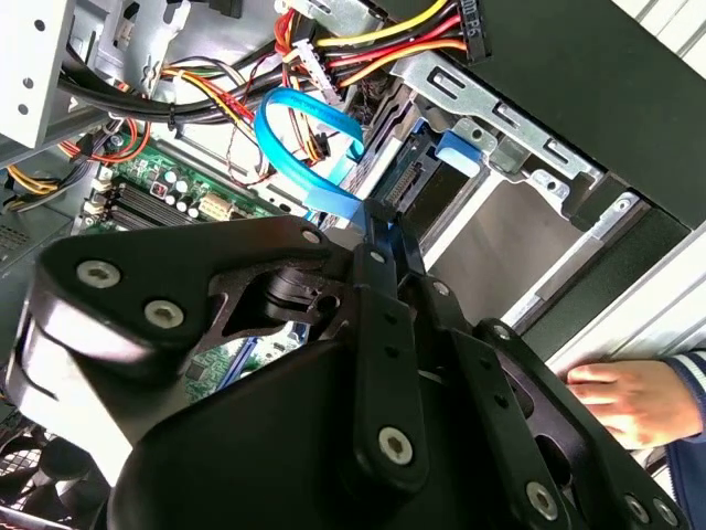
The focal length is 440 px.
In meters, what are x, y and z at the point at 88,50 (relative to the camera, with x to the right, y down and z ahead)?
(-0.142, -0.115, 0.233)

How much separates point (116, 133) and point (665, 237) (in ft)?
1.050

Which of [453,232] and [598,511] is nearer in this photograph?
[598,511]

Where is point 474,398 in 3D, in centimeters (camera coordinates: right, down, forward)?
(2.4, 2.6, 8.4)

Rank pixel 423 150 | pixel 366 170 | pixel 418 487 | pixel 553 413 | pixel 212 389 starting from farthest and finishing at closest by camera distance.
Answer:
pixel 212 389, pixel 366 170, pixel 423 150, pixel 553 413, pixel 418 487

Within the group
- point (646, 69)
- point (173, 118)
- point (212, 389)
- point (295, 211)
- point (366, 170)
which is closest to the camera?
point (646, 69)

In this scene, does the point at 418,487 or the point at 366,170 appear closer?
the point at 418,487

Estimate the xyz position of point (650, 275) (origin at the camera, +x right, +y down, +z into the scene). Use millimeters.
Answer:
(253, 11, 366)

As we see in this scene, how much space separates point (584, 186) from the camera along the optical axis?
0.157 metres

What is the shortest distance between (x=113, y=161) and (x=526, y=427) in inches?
11.55

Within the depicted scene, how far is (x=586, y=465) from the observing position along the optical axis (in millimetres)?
90

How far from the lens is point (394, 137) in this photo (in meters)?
0.171

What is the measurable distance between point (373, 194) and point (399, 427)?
0.402 ft

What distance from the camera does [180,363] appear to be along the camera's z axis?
7.0 cm

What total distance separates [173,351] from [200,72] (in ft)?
0.828

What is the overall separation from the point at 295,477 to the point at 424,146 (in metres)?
0.131

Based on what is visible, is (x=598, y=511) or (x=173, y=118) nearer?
(x=598, y=511)

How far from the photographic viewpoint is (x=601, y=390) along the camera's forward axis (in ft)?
1.264

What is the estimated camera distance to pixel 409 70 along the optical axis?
0.444 ft

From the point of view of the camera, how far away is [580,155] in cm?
14.7

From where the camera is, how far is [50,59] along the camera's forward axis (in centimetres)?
14.2

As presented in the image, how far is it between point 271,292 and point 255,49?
232mm

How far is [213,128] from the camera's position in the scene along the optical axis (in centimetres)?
30.6
